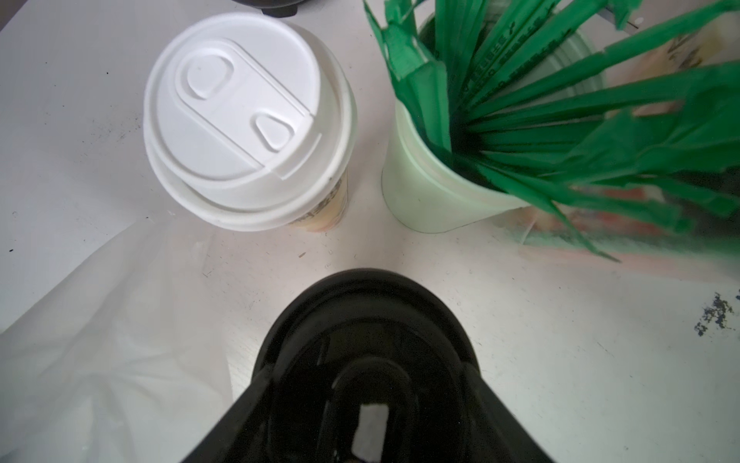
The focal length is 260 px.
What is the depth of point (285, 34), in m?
0.10
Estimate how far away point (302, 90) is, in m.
0.10
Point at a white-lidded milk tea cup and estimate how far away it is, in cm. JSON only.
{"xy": [240, 119], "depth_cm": 10.0}
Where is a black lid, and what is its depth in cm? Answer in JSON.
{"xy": [368, 313], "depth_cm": 8.8}
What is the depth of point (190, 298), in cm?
26.8
